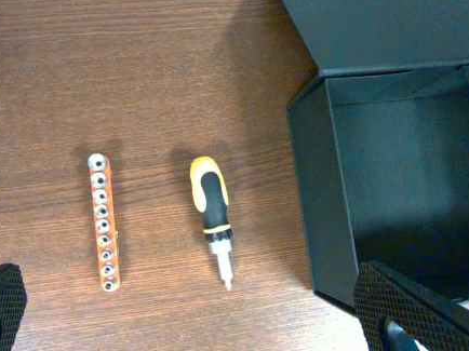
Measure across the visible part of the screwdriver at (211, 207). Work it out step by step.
Actual size ≈ 11.6 cm
Endpoints: (203, 157), (225, 284)
Size in the image = √((225 - 203)² + (284 - 157)²) = 129 px
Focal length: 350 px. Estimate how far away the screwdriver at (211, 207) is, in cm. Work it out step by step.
Depth = focal length × actual size / size in the image = 350 × 11.6 / 129 = 31.5 cm
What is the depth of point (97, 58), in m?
0.35
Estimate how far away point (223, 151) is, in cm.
34.1
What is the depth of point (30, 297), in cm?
30.8
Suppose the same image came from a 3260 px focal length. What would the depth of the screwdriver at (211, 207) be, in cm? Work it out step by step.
Depth = focal length × actual size / size in the image = 3260 × 11.6 / 129 = 293.1 cm
